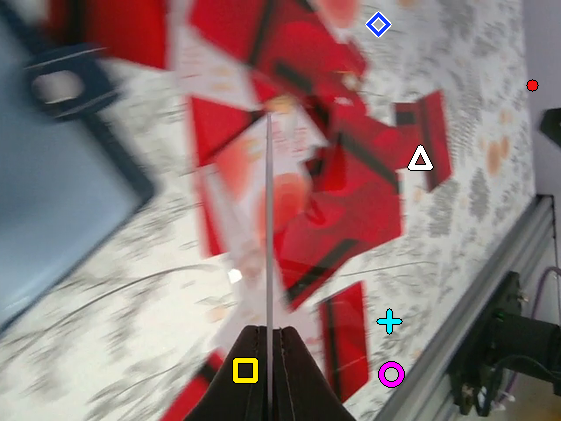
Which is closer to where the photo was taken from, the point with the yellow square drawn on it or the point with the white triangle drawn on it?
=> point with the yellow square drawn on it
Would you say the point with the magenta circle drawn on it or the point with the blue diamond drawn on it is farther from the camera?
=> point with the magenta circle drawn on it
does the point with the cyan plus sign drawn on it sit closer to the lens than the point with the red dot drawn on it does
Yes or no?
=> Yes.
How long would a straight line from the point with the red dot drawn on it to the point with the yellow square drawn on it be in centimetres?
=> 63.9
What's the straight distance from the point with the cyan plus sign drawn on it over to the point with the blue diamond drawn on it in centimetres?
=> 23.5
